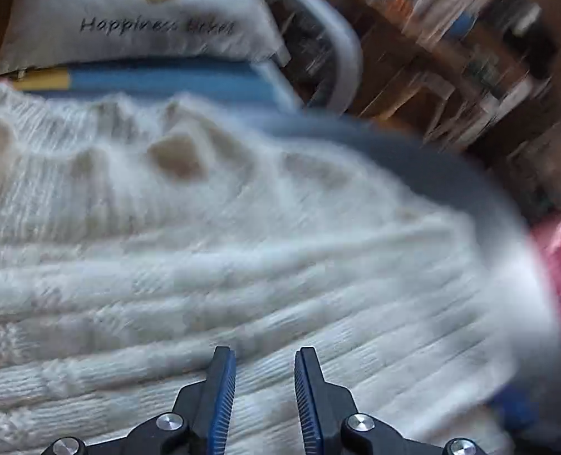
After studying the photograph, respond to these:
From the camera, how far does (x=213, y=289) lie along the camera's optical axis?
0.431ft

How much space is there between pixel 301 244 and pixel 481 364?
0.488 feet

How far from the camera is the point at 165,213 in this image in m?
0.141

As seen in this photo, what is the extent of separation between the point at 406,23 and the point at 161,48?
29.50 inches

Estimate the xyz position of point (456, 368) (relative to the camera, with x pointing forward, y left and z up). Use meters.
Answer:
(0.177, -0.109, -0.083)

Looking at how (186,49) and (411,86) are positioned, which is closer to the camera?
(186,49)

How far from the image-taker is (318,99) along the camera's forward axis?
55.0 cm

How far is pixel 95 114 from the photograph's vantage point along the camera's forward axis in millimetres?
151

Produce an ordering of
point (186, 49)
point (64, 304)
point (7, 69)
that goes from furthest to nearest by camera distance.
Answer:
point (186, 49)
point (7, 69)
point (64, 304)

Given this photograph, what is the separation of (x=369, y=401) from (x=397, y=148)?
0.264 m

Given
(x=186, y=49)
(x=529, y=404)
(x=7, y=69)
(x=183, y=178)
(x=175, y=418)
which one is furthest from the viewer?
(x=186, y=49)

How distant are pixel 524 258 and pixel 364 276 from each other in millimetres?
364

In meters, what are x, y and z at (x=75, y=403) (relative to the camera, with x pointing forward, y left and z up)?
(0.082, 0.064, -0.053)

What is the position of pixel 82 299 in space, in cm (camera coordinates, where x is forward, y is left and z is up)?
(10.2, 6.8, -2.3)

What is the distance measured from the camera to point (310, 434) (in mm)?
74

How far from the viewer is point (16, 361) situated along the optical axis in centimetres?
7.8

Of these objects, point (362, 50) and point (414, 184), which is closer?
point (414, 184)

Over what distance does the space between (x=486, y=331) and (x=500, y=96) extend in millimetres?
1694

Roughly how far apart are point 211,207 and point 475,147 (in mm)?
2601

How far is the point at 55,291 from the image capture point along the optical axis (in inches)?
3.85

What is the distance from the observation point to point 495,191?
1.499 feet

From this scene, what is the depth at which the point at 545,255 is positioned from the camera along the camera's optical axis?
0.843m

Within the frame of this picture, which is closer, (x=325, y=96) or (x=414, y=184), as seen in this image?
(x=414, y=184)
